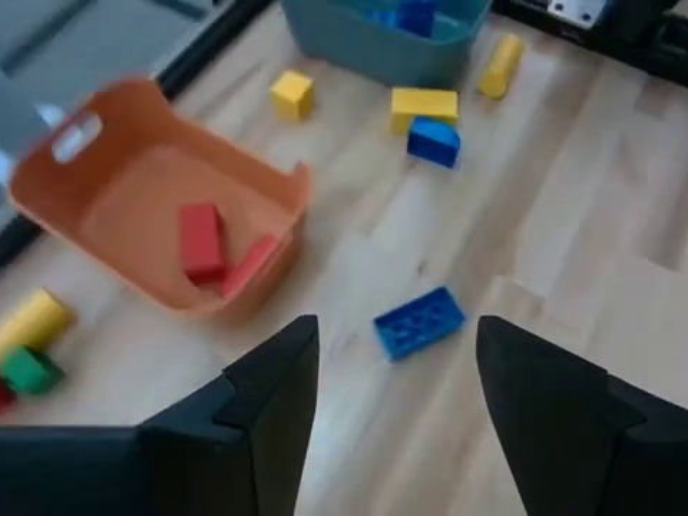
(1) The loose blue brick at pixel (420, 323) is how far from the camera? A rough figure will do.
Solution: I'd estimate 356 mm.
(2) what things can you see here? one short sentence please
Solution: there's an orange bin, a teal bin, and some red, blue, yellow and green blocks on a wooden surface.
(3) how far away is the point at (106, 230) from the camera in this shot
A rough figure will do.
Solution: Somewhere near 407 mm.
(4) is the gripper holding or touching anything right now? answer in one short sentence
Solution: no, the gripper is open and doesn't seem to be holding anything.
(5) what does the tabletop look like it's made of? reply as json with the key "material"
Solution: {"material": "wood"}
